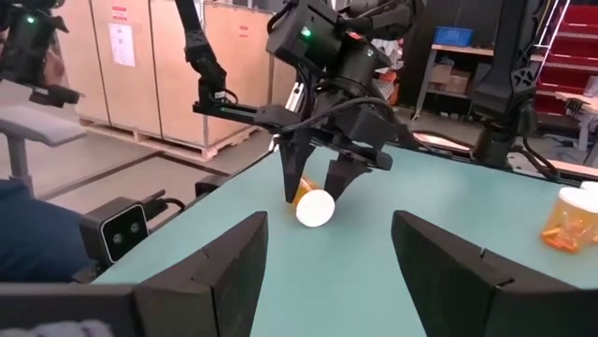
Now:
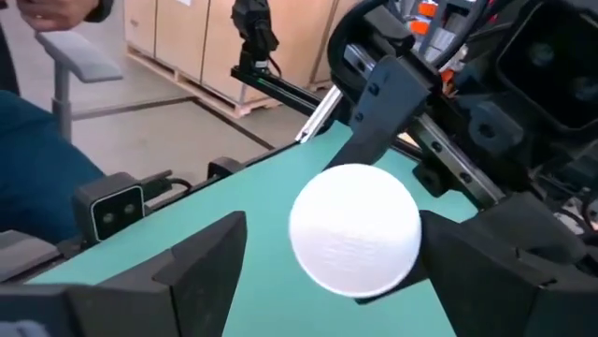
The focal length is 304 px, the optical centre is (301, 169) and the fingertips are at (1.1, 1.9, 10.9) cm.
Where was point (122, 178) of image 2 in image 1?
[123, 200]
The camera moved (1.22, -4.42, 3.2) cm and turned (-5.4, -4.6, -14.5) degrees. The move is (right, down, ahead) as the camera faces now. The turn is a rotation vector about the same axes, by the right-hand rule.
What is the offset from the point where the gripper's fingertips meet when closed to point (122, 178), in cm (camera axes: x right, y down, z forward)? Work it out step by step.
Same point in image 1: (123, 200)
Lens distortion: small
Without the rotation = (123, 200) rotated by (5.4, 4.6, 14.5) degrees = (155, 130)
Shift in y = 130 − 178 = -48 px
Pixels from centre = 130 − 169 = -39 px
Depth = (focal length × move down − pixels from centre × move ahead) / shift = (304 × (-4.42) − (-39) × 3.2) / (-48) = (-1343.68 − (-124.8)) / (-48) = -1218.88 / (-48) = 25.4 cm
Right of the camera ≈ -15.1 cm
Down from the camera ≈ 0.7 cm
Offset = (right, down, depth) − fingertips = (-15.1, 0.7, 25.4) − (1.1, 1.9, 10.9) = (-16.2, -1.2, 14.5) cm
Is that point where the fingertips would close? no
